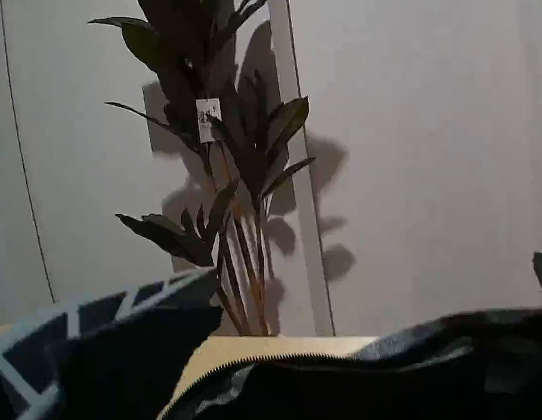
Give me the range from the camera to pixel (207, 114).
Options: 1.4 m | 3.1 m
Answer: 1.4 m
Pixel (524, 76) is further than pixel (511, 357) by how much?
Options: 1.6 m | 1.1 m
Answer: 1.1 m
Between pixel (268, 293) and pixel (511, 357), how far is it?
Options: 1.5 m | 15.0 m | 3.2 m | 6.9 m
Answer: 1.5 m
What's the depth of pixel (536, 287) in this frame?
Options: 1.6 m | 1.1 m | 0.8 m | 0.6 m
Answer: 1.6 m
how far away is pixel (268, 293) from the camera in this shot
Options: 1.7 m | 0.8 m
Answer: 1.7 m
